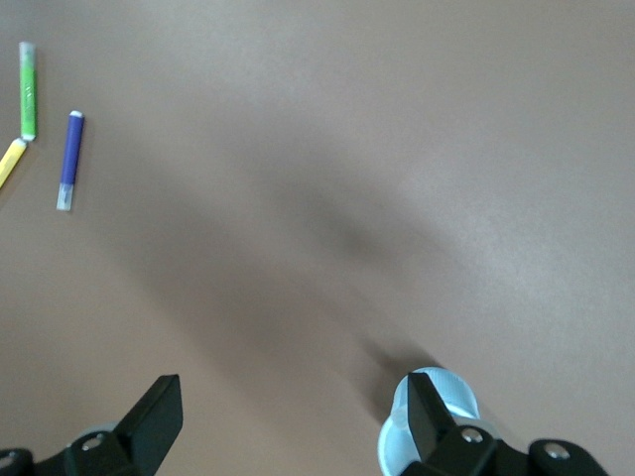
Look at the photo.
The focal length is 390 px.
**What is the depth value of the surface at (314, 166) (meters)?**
0.421 meters

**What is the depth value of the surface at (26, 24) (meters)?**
0.540 meters

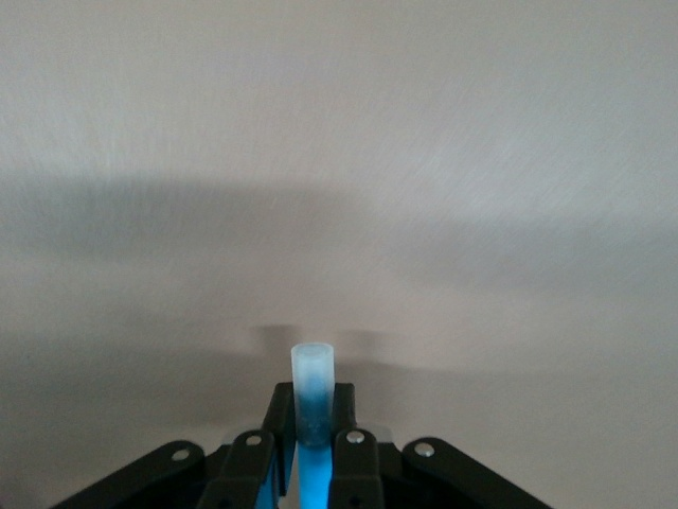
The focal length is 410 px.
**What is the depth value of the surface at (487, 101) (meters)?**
0.169 meters

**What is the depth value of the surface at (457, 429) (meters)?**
0.188 meters

